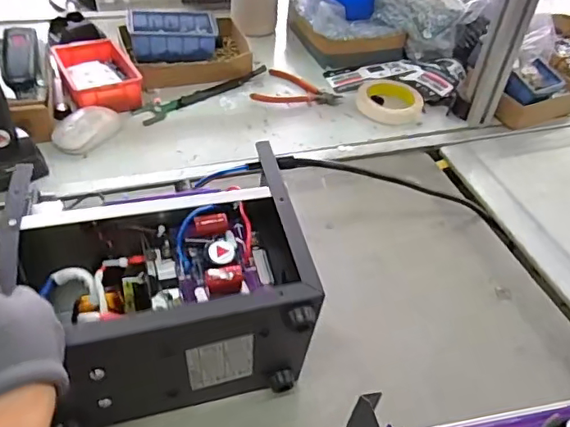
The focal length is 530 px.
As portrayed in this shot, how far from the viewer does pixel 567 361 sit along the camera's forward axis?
565mm

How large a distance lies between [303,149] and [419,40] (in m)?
0.368

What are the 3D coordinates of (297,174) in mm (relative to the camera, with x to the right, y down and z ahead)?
(18, -56, 742)

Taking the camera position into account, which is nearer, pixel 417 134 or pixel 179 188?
pixel 179 188

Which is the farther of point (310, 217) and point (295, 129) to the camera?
point (295, 129)

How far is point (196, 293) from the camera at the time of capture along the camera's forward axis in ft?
1.417

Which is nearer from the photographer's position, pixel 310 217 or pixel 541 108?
pixel 310 217

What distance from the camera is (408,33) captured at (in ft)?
3.153

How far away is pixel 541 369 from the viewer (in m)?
0.564

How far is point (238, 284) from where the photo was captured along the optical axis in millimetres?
423

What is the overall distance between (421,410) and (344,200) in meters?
0.301

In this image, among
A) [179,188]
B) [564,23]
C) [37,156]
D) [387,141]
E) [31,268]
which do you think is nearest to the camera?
[179,188]

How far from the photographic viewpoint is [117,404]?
1.482ft

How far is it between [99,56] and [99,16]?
0.127 m

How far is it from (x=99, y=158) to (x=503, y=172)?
23.71 inches

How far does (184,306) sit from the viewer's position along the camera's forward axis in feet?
1.371

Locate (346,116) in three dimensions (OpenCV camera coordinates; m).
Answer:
(0.098, -0.155, 0.837)

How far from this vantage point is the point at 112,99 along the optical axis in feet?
2.547

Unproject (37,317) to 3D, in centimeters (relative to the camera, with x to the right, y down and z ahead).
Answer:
(-15.4, 6.4, 34.1)

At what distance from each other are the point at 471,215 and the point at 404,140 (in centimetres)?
16.7

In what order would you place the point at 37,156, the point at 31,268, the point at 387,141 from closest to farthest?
the point at 31,268
the point at 37,156
the point at 387,141

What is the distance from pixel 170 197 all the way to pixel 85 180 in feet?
0.847

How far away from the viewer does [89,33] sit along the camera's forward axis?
930 mm
